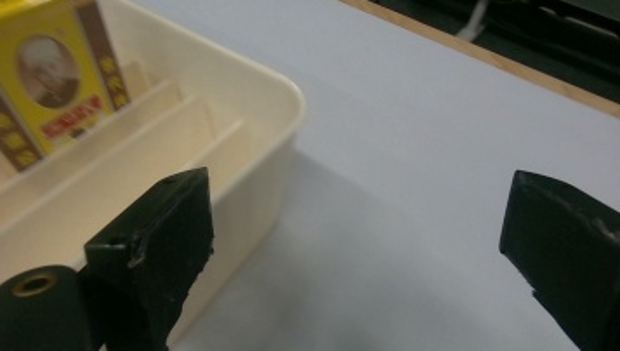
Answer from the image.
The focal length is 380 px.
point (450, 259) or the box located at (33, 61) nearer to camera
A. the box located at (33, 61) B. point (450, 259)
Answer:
A. the box located at (33, 61)
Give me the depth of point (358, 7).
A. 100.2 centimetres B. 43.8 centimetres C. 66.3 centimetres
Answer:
B. 43.8 centimetres
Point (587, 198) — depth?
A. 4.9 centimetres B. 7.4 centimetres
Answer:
B. 7.4 centimetres
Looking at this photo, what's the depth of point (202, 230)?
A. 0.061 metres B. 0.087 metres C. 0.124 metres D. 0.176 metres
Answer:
B. 0.087 metres
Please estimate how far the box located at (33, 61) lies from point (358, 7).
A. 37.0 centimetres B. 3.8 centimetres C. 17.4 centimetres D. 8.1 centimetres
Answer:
A. 37.0 centimetres
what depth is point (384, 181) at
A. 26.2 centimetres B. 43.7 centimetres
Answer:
A. 26.2 centimetres
